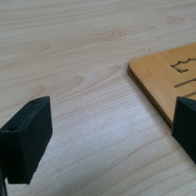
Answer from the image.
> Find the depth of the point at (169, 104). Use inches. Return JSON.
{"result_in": 7.0}
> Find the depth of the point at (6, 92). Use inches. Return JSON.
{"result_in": 6.9}
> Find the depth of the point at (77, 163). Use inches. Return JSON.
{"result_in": 5.7}
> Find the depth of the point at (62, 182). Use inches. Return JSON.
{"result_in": 5.3}
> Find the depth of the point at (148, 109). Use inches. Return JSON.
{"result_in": 7.2}
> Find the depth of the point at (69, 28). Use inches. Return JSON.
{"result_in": 9.7}
